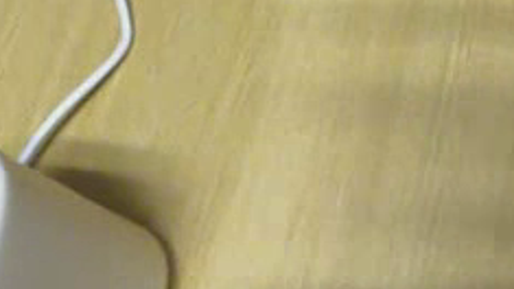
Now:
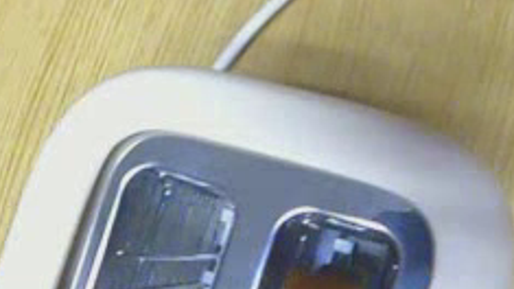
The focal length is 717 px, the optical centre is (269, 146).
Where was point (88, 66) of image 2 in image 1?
out of view
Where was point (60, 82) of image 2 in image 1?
out of view
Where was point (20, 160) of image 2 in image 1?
out of view
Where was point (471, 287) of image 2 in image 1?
out of view
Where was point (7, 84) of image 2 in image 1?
out of view
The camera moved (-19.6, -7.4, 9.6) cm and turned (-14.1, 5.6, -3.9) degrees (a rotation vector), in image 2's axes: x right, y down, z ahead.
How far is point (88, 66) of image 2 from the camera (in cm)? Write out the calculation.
In image 1: out of view, so can't triangulate
Estimated depth ≈ 39.8 cm
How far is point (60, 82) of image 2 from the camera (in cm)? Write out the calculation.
In image 1: out of view, so can't triangulate
Estimated depth ≈ 40.0 cm
